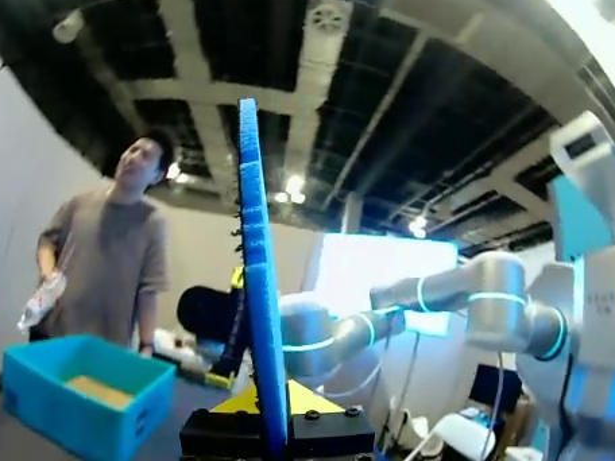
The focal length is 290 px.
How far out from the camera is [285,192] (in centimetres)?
638.0

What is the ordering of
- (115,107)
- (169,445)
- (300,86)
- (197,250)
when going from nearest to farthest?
(169,445) < (197,250) < (300,86) < (115,107)

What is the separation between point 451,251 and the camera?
6.049 ft

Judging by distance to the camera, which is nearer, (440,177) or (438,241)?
(438,241)

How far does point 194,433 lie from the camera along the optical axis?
0.197 feet

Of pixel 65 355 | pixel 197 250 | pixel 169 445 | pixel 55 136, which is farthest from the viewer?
pixel 197 250

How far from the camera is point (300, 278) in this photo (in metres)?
2.447

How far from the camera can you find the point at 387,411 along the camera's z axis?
1946mm

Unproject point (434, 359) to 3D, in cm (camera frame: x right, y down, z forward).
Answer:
(115.9, 108.2, 215.7)

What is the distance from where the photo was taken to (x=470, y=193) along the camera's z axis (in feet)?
16.219

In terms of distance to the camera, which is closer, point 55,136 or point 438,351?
point 55,136

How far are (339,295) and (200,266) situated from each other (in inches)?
50.56

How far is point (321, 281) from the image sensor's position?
7.268 feet

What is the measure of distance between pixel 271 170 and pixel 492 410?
556.1 centimetres

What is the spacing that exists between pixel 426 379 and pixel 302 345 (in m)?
2.207

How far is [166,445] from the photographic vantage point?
1.405ft

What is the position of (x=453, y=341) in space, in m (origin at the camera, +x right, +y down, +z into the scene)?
(1.373, 0.955, 2.229)

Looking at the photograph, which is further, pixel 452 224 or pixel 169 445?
pixel 452 224

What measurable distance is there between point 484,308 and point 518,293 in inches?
2.92

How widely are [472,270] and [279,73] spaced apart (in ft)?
13.011

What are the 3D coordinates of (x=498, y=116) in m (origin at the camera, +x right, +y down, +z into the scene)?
(2.824, -1.785, 3.284)

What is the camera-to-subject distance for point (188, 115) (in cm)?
445.8

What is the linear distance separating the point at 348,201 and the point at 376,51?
3.525 m
